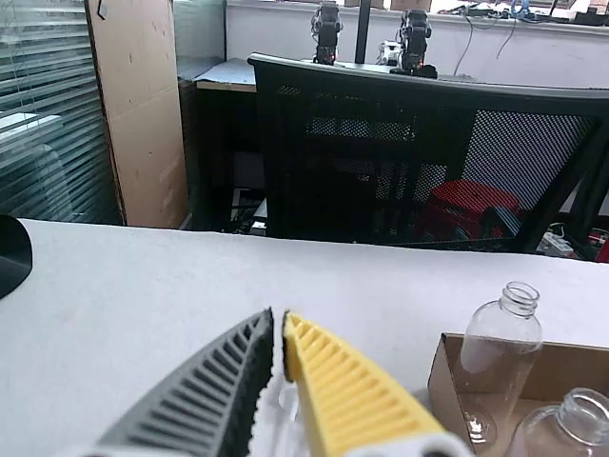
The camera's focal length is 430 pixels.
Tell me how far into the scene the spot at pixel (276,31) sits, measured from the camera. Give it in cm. Roughly 216.8cm.
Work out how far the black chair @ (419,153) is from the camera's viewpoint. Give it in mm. Approximately 764mm.
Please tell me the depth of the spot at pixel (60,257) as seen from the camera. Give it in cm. Maybe 51.8cm.
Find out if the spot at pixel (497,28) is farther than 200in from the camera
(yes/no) no
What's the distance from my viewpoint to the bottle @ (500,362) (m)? Maybe 0.294m.
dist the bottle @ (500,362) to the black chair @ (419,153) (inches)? approx 20.7in
